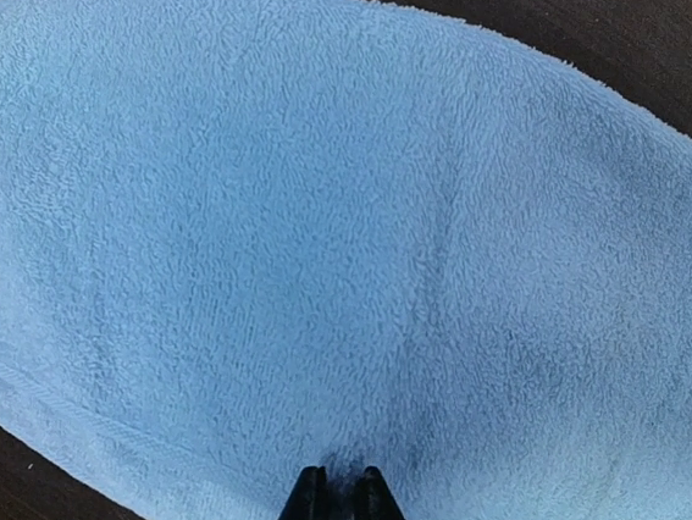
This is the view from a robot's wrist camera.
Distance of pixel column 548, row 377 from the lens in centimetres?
11.6 cm
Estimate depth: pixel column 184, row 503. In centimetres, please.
11.8 cm
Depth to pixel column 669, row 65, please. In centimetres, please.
12.1 cm
